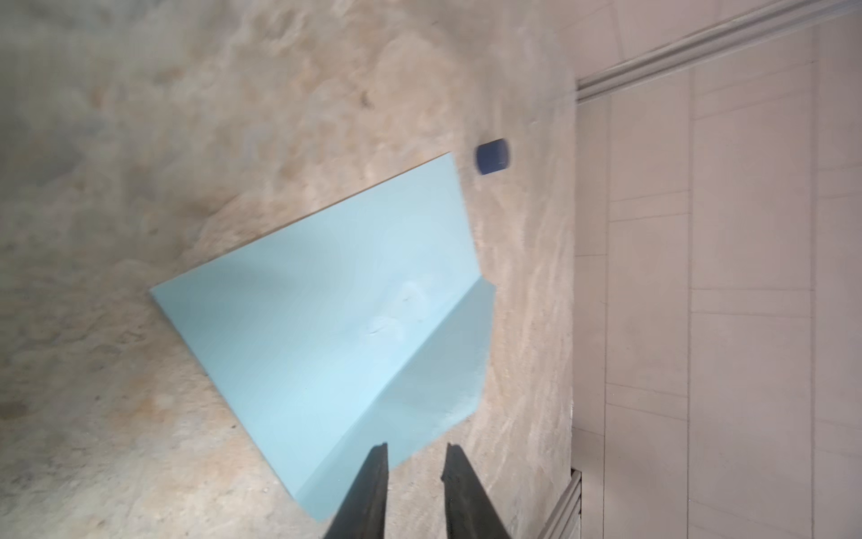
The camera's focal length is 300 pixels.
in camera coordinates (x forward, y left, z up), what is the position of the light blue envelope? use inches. (6.5, 1.8, -0.8)
